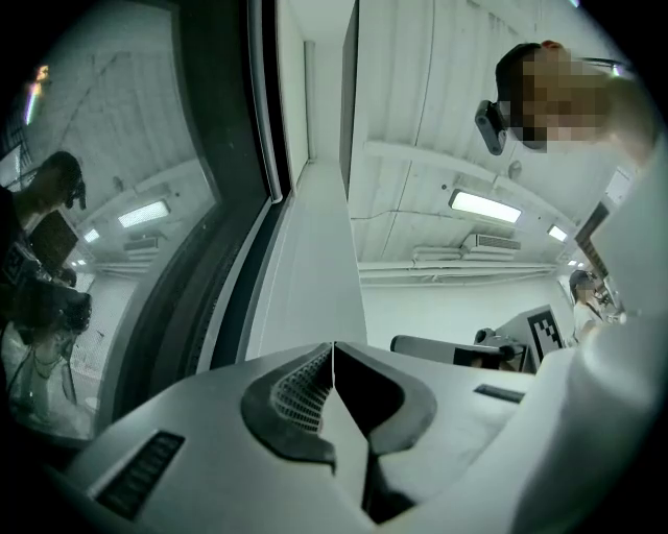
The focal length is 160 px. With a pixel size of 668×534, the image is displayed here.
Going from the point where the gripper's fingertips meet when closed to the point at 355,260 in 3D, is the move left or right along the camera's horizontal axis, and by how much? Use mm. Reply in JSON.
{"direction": "right", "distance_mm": 49}

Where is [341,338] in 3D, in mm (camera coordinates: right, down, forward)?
(16, 139, 289)

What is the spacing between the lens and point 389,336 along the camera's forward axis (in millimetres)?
2054

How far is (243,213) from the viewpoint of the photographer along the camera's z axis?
0.345 meters

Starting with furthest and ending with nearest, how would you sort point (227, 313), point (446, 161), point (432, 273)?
point (432, 273), point (446, 161), point (227, 313)

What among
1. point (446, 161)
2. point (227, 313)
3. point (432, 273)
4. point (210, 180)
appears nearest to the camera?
point (210, 180)

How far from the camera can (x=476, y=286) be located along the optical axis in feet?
7.427

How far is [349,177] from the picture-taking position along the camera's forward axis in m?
1.256

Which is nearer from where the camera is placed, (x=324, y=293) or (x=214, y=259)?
(x=214, y=259)

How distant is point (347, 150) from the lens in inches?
46.26

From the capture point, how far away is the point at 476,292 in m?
2.209

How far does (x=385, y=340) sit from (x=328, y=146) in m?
2.297

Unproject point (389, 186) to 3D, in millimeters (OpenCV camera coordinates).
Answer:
(582, -839, 1477)

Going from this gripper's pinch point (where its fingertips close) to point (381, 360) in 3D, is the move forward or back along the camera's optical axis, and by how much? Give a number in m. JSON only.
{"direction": "back", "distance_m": 0.033}

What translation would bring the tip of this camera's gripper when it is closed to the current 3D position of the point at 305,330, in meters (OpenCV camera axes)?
(-0.065, 0.074, 0.191)

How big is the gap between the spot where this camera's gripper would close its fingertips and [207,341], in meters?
0.242

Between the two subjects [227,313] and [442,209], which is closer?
[227,313]

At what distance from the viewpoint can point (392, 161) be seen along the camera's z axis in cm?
128.1

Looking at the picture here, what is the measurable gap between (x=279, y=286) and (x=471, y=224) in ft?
8.605

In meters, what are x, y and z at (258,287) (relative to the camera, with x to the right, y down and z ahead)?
(-0.171, 0.047, 0.336)

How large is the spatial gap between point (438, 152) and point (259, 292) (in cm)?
167.6

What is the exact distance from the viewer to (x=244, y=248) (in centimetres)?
34.2

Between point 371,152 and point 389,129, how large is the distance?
0.339 m

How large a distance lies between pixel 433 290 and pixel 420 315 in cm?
51.3

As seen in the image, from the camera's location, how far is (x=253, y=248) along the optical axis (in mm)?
383

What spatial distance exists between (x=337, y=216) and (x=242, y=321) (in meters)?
0.437

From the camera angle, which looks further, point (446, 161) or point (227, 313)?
point (446, 161)
